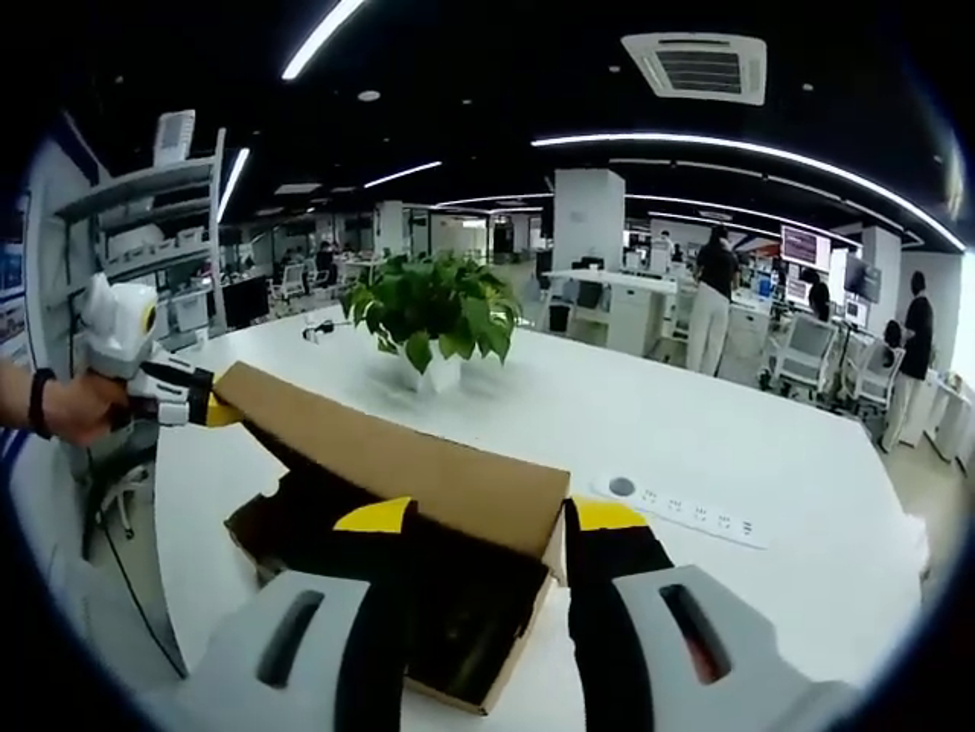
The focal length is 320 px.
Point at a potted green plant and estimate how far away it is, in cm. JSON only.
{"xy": [431, 311], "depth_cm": 58.4}
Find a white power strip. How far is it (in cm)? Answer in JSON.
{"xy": [692, 514], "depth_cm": 34.2}
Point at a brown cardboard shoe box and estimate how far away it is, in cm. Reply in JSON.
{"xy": [489, 526], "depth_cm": 10.4}
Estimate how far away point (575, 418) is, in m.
0.595
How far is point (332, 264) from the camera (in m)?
5.491
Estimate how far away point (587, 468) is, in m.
0.458
